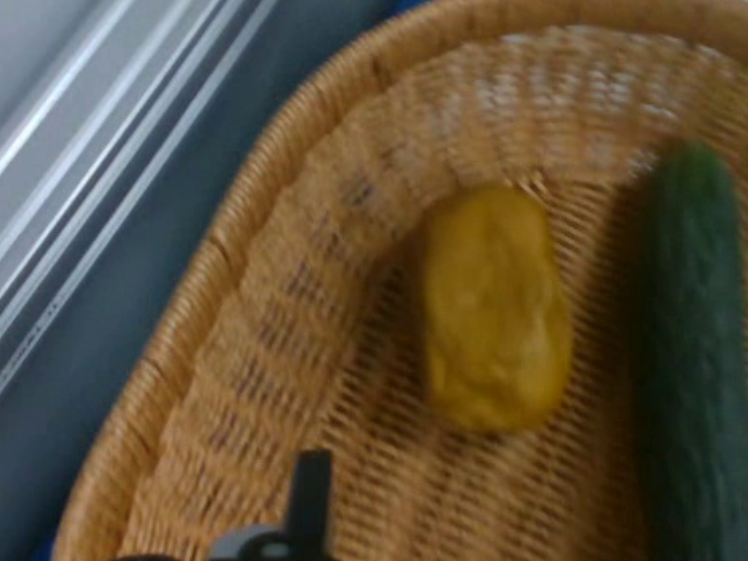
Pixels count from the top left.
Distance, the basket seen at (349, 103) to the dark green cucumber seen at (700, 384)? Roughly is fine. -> approx. 6 in
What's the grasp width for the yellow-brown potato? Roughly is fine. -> approx. 2 in
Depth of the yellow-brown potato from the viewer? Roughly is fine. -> approx. 13 in
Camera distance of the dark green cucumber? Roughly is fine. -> approx. 13 in
